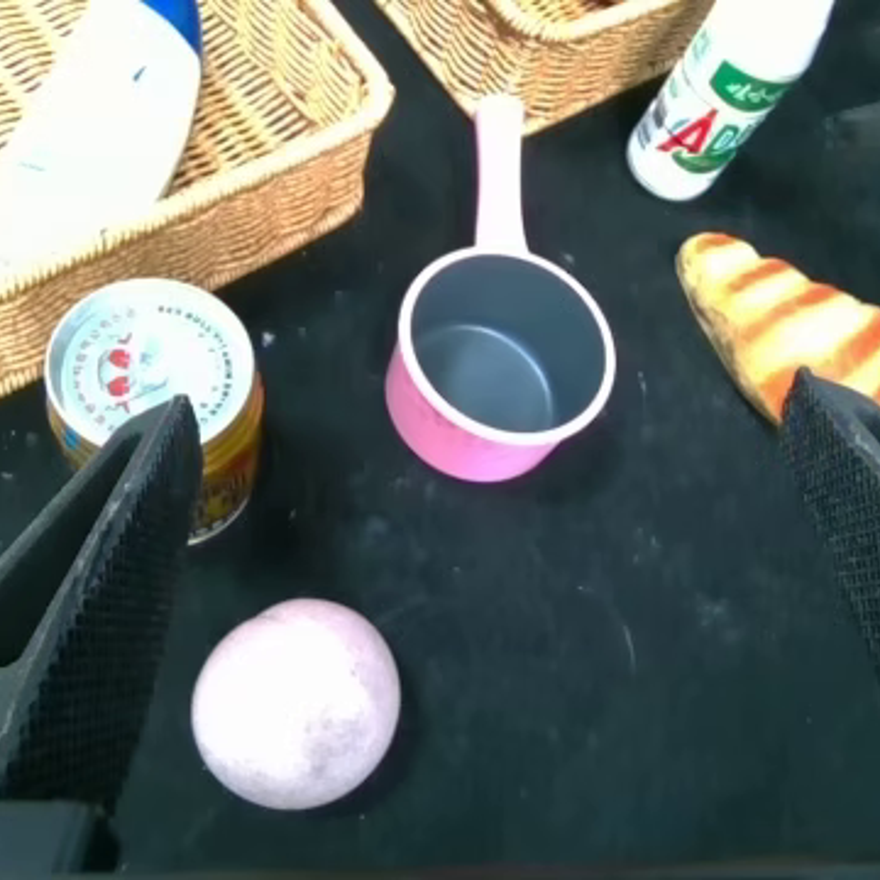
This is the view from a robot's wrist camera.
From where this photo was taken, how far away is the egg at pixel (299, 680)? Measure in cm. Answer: Approximately 24.8 cm.
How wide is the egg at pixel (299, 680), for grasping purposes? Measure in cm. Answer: My estimate is 6.6 cm.
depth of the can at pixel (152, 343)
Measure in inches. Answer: 9.5 in from the camera.
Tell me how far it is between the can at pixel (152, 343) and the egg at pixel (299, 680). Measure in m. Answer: Somewhere around 0.114 m.
